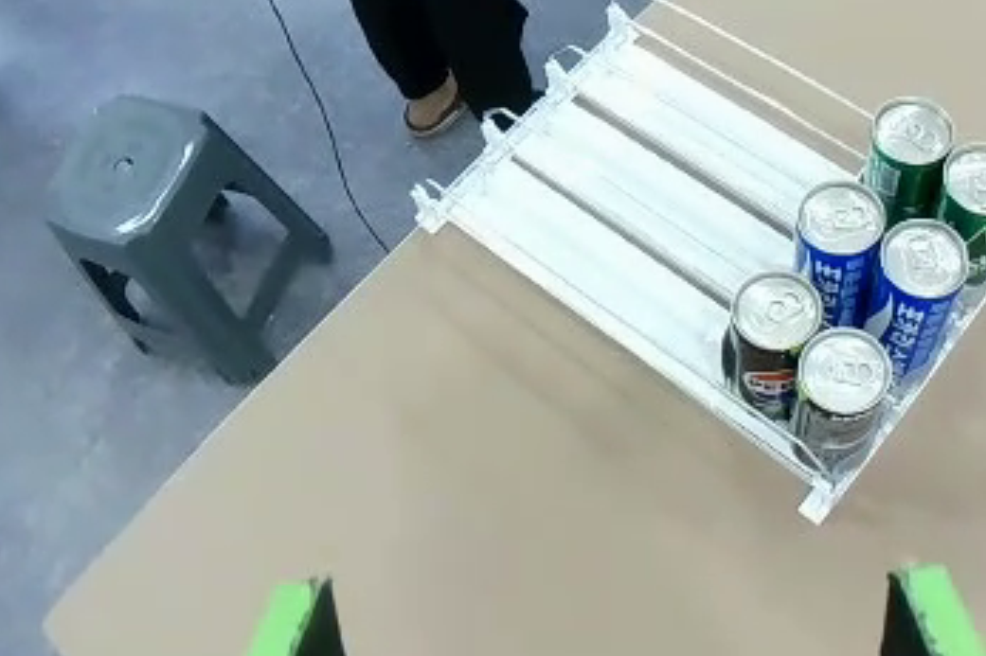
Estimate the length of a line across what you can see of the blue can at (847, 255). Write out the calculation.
Physical size ≈ 4.6 cm
Endpoints: (797, 248), (876, 259)
Apparent size = sqrt((876 - 797)^2 + (259 - 248)^2) = 80 px
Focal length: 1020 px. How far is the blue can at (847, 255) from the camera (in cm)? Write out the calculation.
Depth = focal length * physical size / apparent size = 1020 * 4.6 / 80 = 58.6 cm
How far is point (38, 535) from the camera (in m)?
1.62
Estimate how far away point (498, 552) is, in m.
0.65
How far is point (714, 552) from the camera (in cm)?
63.7
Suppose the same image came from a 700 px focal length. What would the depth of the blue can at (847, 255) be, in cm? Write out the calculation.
Depth = focal length * physical size / apparent size = 700 * 4.6 / 80 = 40.2 cm
